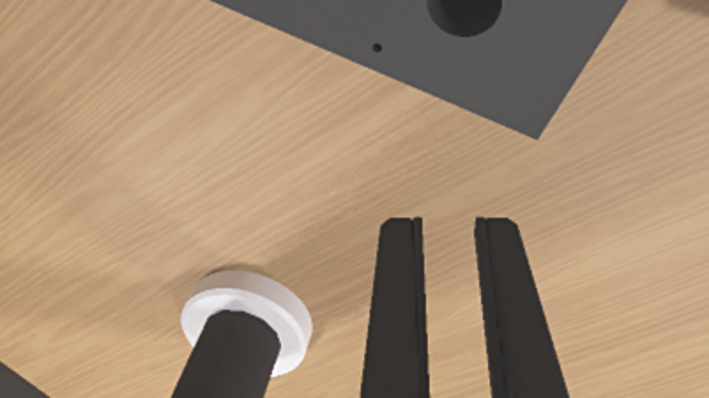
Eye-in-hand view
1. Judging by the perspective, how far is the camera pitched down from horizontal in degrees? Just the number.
49
